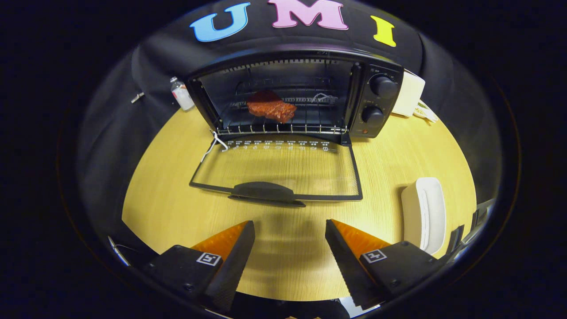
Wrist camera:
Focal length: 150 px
Distance between the surface at (375, 178) and the black toaster oven seen at (376, 99) please
Give it in inches.
5.8 inches
The table seen at (168, 186) or the small bottle seen at (181, 94): which one is nearer the camera?
the table
The black toaster oven seen at (376, 99) is how far from the camera, in inches?
6.2 inches
Estimate how far from the lens the surface at (352, 232) is. Give it in inches.
4.2 inches
Which has the larger distance to the camera, the surface at (333, 63) or the surface at (219, 145)?
the surface at (219, 145)
